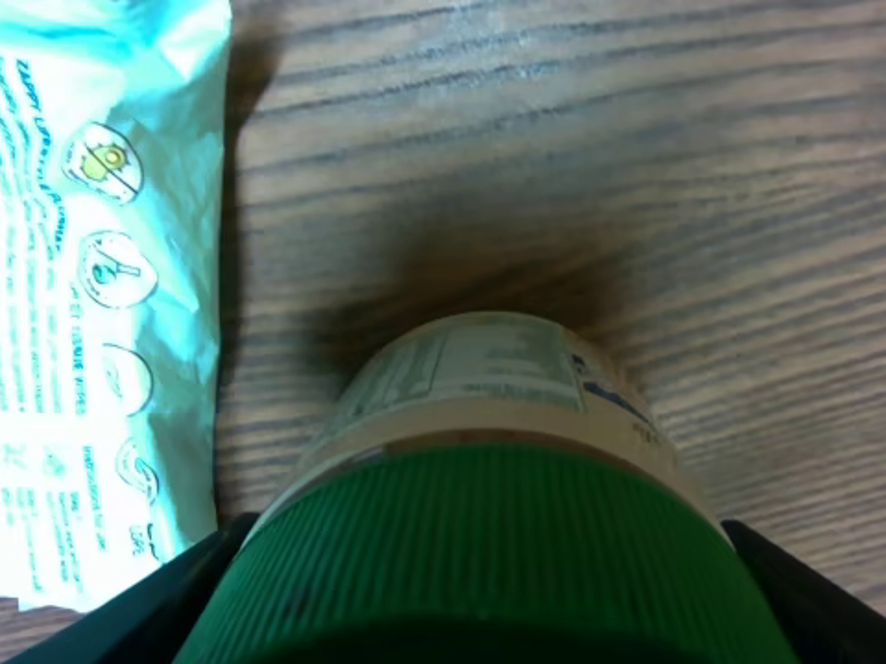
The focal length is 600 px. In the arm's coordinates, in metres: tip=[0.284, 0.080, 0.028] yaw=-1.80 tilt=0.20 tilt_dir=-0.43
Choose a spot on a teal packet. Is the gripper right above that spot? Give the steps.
Teal packet: at (67, 91)
Where the gripper would land: (488, 451)
Gap right in the picture ≈ -0.061 m
Gap up in the picture ≈ 0.070 m
Picture right, in the arm's axes = (cos(yaw), sin(yaw)) = (cos(-1.80), sin(-1.80)) = (-0.227, -0.974)
Picture up, in the arm's axes = (-sin(yaw), cos(yaw)) = (0.974, -0.227)
Move = gap right * picture right + gap up * picture up = -0.061 * (-0.227, -0.974) + 0.070 * (0.974, -0.227) = (0.082, 0.044) m
Target = tip + move = (0.284, 0.080) + (0.082, 0.044) = (0.366, 0.124) m
Distance to move = sqrt(0.082^2 + 0.044^2) = 0.093 m
Lined up (within 0.02 m)? 0.093 >= 0.02, so no
